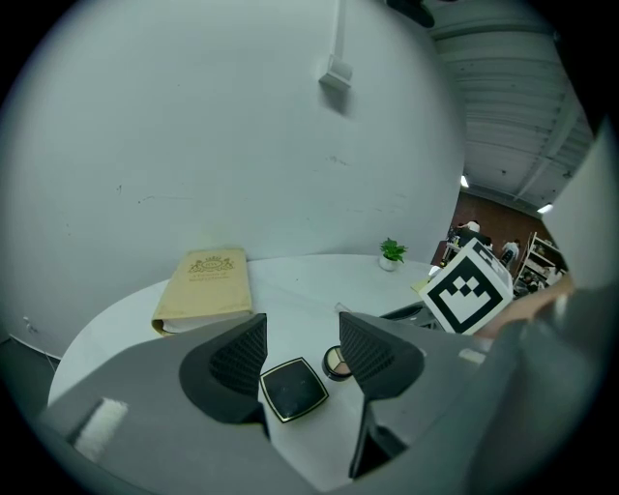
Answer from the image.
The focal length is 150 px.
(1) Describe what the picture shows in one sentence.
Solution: A gripper with dark ridged fingers reaches over a white table holding a yellowish book-like item, a dark square case, a small round item and a little potted plant, with a room visible in the background on the right.
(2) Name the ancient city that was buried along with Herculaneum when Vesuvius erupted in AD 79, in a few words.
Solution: Pompeii
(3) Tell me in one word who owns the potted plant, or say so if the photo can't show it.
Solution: Unknown
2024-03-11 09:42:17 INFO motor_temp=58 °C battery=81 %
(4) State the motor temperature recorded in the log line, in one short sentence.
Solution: The motor temperature recorded is 58 °C.
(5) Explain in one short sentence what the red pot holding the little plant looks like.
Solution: The pot is actually white, not red, and it is small and rounded.
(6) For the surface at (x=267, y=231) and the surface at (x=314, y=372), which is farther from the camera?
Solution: The farther one is the surface at (x=267, y=231).
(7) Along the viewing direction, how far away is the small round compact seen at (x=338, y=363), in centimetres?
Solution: Maybe 16.8 cm.
